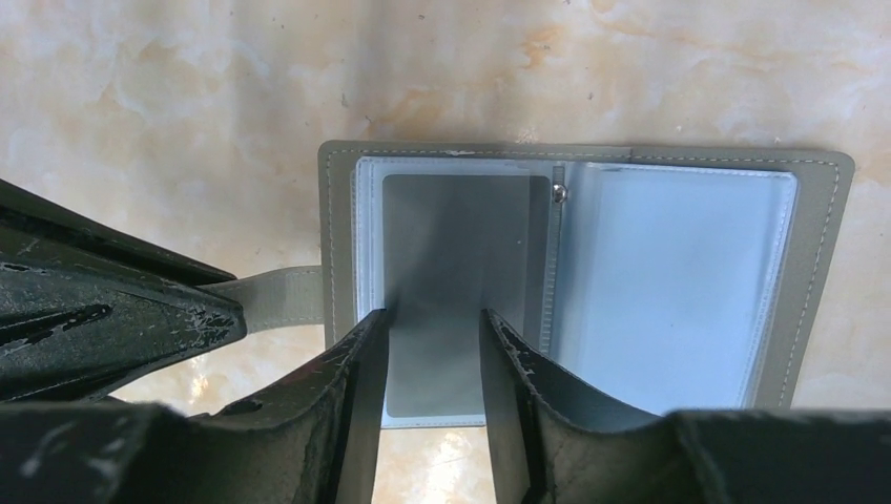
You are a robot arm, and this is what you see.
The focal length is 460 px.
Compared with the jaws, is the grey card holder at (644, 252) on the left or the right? right
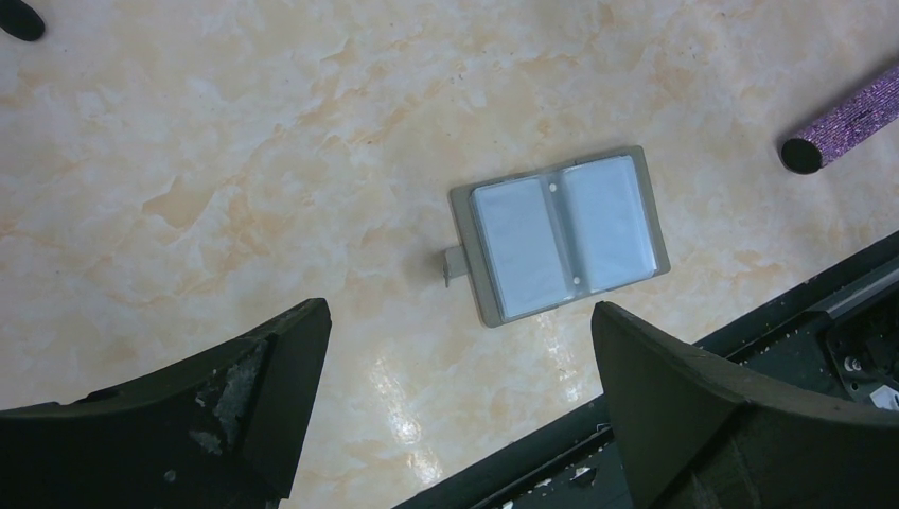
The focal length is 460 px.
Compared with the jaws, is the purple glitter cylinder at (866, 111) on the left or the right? right
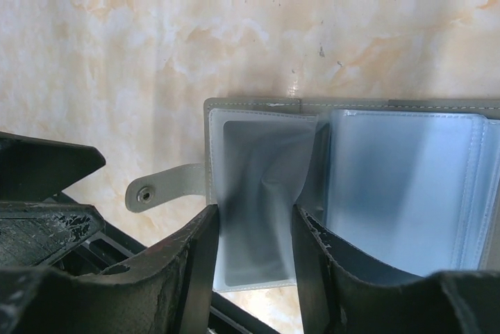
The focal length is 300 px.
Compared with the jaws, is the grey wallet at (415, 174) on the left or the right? right
